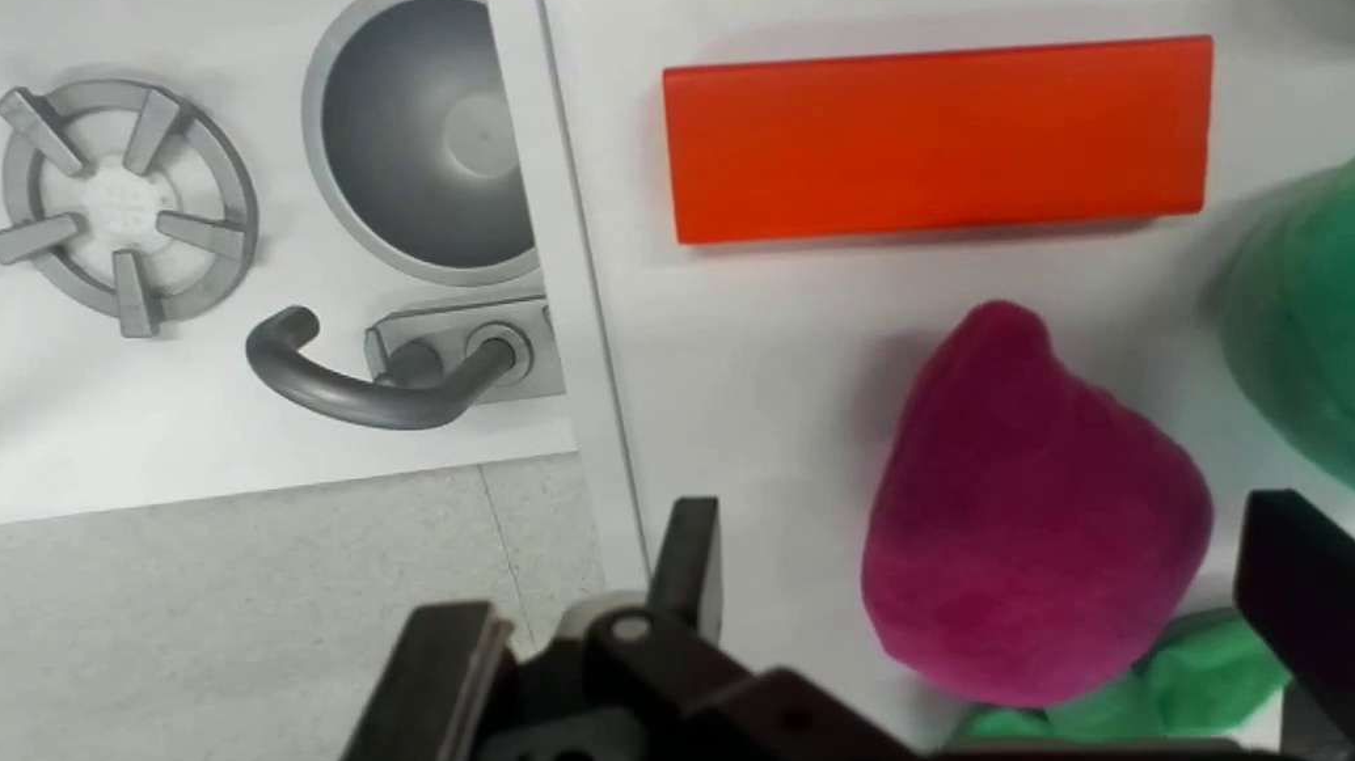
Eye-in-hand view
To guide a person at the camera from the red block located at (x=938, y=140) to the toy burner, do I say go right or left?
left

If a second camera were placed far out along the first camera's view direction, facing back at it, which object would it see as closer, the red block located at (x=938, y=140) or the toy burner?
the toy burner

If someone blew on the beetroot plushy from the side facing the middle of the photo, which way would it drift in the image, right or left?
right

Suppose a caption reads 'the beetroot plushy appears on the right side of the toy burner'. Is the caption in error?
no

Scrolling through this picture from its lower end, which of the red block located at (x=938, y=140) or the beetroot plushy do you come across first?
the beetroot plushy

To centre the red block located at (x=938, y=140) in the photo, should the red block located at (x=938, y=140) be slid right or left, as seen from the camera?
left

